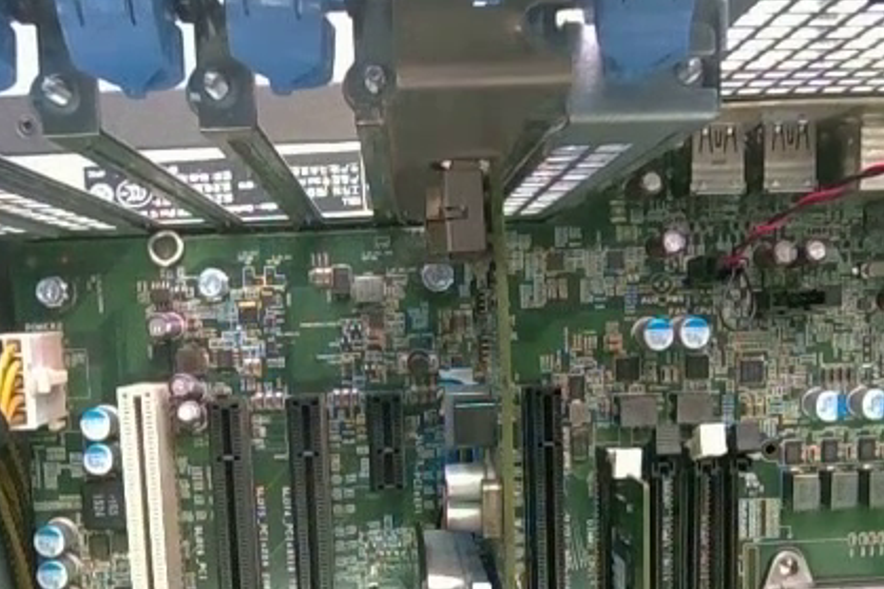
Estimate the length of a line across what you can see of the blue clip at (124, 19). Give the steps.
Physical size ≈ 1.2 cm
Edge pixels: (63, 37), (166, 8)
Size in the image = √((166 - 63)² + (37 - 8)²) = 107 px
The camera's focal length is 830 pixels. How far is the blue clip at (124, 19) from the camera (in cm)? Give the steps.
Depth = focal length · physical size / size in the image = 830 · 1.2 / 107 = 9.3 cm
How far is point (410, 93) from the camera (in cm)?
10.7
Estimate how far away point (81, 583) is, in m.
0.220
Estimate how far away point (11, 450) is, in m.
0.210
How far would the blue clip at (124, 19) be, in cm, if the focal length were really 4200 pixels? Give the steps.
Depth = focal length · physical size / size in the image = 4200 · 1.2 / 107 = 47.1 cm
